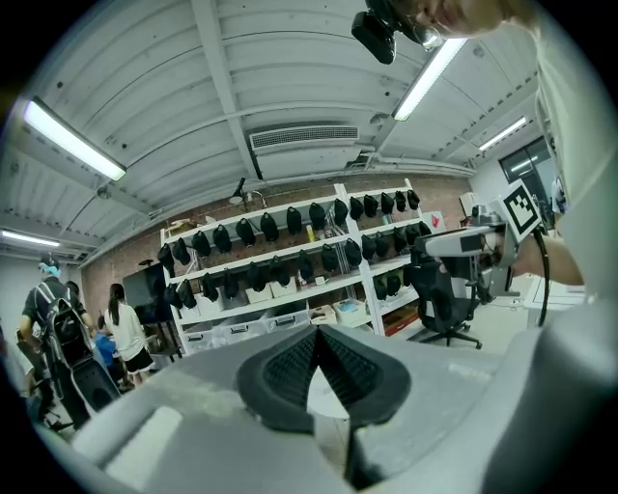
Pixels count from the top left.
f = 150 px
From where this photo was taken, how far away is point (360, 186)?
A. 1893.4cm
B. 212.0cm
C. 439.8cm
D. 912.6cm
B
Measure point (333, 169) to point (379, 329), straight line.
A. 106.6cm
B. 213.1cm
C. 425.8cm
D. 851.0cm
B
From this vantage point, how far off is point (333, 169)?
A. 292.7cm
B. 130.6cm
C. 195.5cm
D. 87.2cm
C
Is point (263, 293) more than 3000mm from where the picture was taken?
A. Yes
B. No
B
